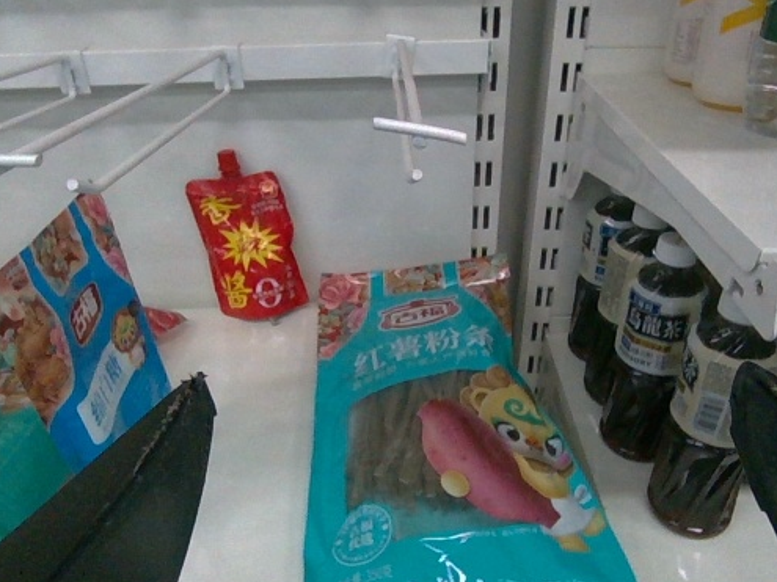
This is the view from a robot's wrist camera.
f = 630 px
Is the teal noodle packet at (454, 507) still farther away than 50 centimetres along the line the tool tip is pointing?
Nope
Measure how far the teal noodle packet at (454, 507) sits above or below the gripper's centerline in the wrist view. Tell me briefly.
It's 27.1 centimetres down.
